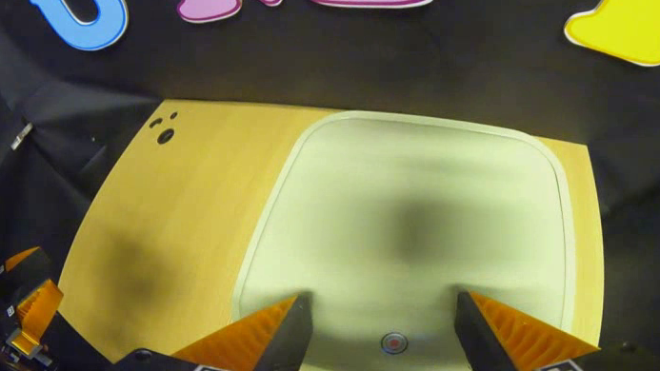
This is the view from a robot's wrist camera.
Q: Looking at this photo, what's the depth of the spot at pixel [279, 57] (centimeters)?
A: 44 centimeters
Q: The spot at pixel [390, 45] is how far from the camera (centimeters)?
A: 34 centimeters
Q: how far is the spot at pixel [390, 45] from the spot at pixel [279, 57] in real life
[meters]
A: 0.18 meters
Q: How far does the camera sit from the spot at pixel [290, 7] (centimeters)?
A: 31 centimeters
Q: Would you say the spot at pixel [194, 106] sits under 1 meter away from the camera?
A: yes
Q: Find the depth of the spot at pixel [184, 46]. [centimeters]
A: 44 centimeters
